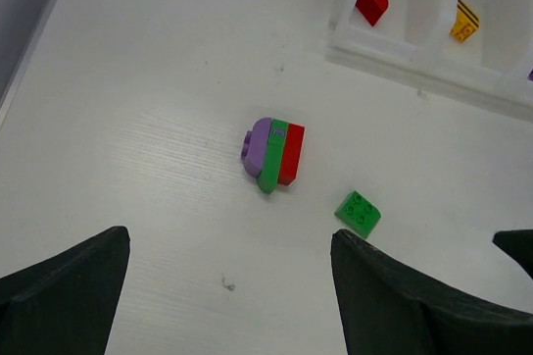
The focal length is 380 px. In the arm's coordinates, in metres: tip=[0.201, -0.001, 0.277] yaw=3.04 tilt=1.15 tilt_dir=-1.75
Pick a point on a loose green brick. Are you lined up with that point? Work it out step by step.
Loose green brick: pixel (359, 210)
Where the gripper would land, going straight down: (195, 274)
Offset right in the image: about 0.181 m
Offset up in the image: about 0.071 m
Image right, in the arm's axes = (cos(yaw), sin(yaw)) = (cos(3.04), sin(3.04)) = (-0.995, 0.101)
Image up, in the arm's axes = (-sin(yaw), cos(yaw)) = (-0.101, -0.995)
Move = offset right * image right + offset up * image up = 0.181 * (-0.995, 0.101) + 0.071 * (-0.101, -0.995) = (-0.187, -0.052) m
New position = tip + move = (0.201, -0.001) + (-0.187, -0.052) = (0.014, -0.053) m
Distance to move = sqrt((-0.187)^2 + (-0.052)^2) = 0.194 m
Lined up (within 0.02 m)? 0.194 >= 0.02, so no
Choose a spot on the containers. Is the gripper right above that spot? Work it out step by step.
Containers: pixel (420, 60)
Where the gripper would land, going straight down: (195, 274)
Offset right in the image: about 0.267 m
Offset up in the image: about 0.259 m
Image right, in the arm's axes = (cos(yaw), sin(yaw)) = (cos(3.04), sin(3.04)) = (-0.995, 0.101)
Image up, in the arm's axes = (-sin(yaw), cos(yaw)) = (-0.101, -0.995)
Move = offset right * image right + offset up * image up = 0.267 * (-0.995, 0.101) + 0.259 * (-0.101, -0.995) = (-0.292, -0.231) m
New position = tip + move = (0.201, -0.001) + (-0.292, -0.231) = (-0.091, -0.232) m
Distance to move = sqrt((-0.292)^2 + (-0.231)^2) = 0.372 m
Lined up (within 0.02 m)? 0.372 >= 0.02, so no
